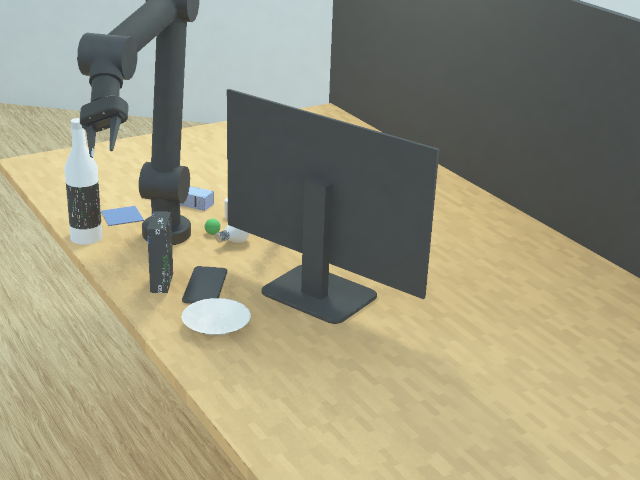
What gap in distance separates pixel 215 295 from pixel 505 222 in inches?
32.75

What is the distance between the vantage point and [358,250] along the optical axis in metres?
2.120

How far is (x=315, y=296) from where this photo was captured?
2.206 m

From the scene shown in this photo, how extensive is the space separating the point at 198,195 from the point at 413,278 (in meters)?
0.767

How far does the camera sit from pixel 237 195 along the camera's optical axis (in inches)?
89.84

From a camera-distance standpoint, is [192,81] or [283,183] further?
[192,81]

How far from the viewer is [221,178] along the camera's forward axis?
9.177ft

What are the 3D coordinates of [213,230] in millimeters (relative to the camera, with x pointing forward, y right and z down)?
(2464, -261, -23)

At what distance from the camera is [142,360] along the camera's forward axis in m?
3.369

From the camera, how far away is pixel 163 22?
2230 mm

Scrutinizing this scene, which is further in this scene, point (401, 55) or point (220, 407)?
point (401, 55)

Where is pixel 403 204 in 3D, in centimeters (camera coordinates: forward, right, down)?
(200.5, 16.6, -7.1)

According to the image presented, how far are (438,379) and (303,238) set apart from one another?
434 millimetres

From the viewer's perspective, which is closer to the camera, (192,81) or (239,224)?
(239,224)

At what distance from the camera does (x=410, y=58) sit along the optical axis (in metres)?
2.953

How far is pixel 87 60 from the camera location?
209.4 cm

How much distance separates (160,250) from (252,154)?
290 millimetres
